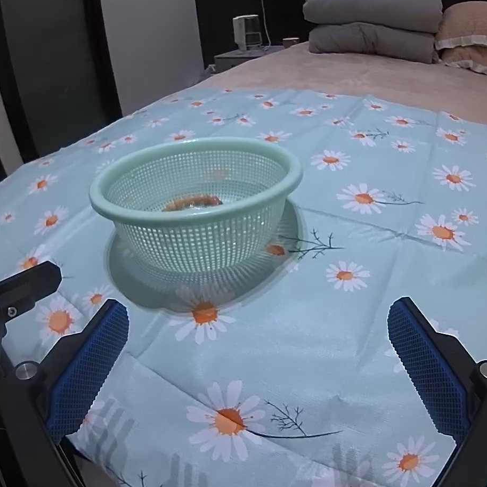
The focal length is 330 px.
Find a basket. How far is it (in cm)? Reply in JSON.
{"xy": [253, 176], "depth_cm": 39.1}
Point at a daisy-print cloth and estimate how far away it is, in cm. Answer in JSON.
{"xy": [259, 410], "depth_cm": 19.6}
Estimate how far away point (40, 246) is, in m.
0.359
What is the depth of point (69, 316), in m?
0.278
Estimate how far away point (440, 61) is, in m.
1.166
